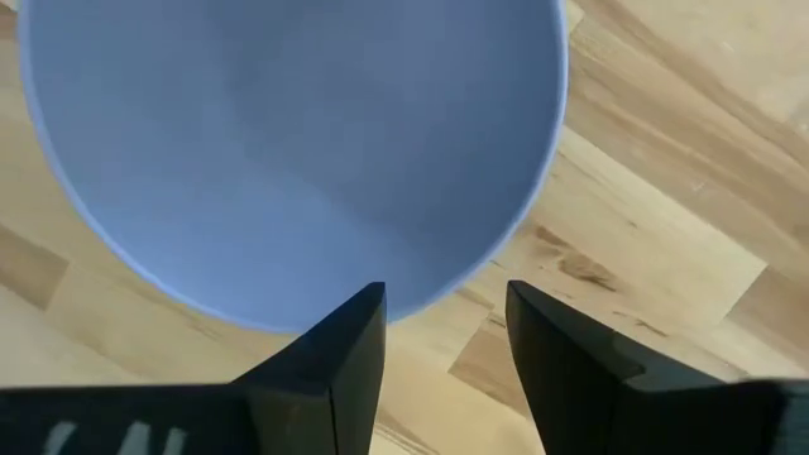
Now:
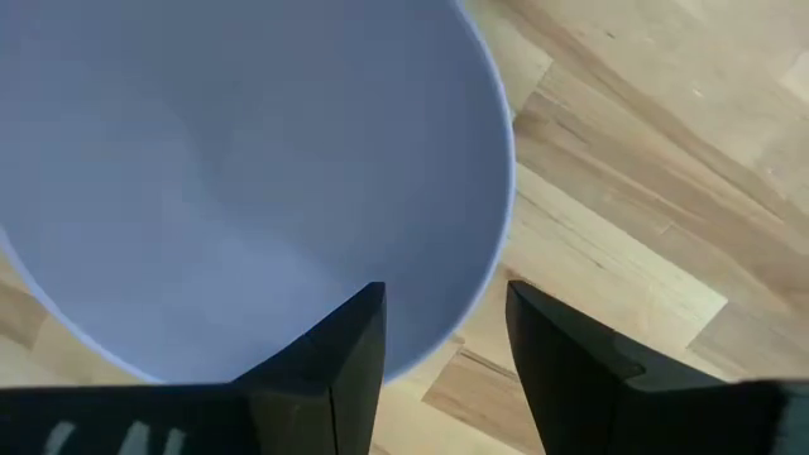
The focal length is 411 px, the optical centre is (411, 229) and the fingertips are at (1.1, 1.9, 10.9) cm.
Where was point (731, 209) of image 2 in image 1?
[767, 165]
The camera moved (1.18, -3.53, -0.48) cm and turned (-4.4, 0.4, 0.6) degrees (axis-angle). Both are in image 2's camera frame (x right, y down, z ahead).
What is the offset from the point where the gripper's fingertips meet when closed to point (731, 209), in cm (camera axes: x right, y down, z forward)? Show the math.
In image 1: (767, 165)
Lens distortion: small
With the camera's turn undone = (767, 165) rotated by (4.4, -0.4, -0.6) degrees = (767, 129)
Disparity in y = 129 − 209 = -80 px
Pixels from centre = 129 − 229 = -100 px
Depth = (focal length × move down − pixels from centre × move ahead) / disparity = (411 × (-3.53) − (-100) × (-0.48)) / (-80) = (-1450.83 − 48) / (-80) = -1498.83 / (-80) = 18.7 cm
Right of the camera ≈ 14.7 cm
Down from the camera ≈ -1.0 cm
From the fingertips = (right, down, depth) − fingertips = (14.7, -1.0, 18.7) − (1.1, 1.9, 10.9) = (13.6, -2.9, 7.8) cm
Between the fingers? no
